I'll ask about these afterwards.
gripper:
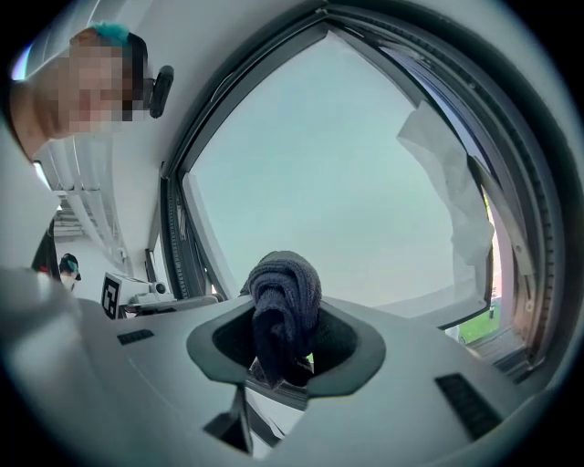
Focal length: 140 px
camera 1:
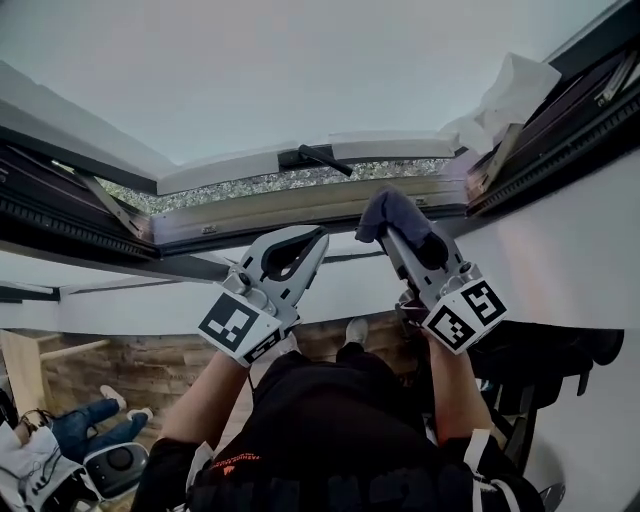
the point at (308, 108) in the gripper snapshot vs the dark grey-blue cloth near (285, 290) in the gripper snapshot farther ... The point at (308, 108) in the gripper snapshot.
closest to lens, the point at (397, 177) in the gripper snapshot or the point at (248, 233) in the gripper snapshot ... The point at (397, 177) in the gripper snapshot.
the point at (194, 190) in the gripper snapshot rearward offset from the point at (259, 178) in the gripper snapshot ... 0.16m.
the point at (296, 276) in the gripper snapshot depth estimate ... 0.07m.
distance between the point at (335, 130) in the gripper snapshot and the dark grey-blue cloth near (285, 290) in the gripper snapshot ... 0.32m.
